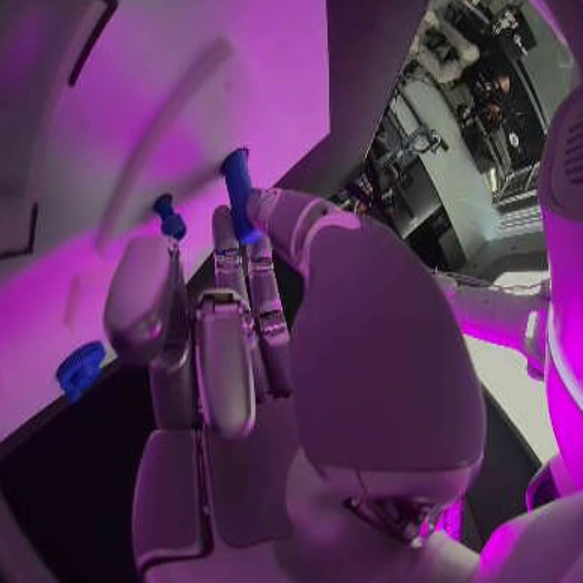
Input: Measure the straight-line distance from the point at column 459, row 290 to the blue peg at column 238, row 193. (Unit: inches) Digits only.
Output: 19.4
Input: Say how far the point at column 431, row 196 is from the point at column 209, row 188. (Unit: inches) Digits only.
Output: 65.5
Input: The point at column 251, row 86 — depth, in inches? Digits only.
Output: 3.3
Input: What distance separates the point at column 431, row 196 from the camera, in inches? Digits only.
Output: 48.9
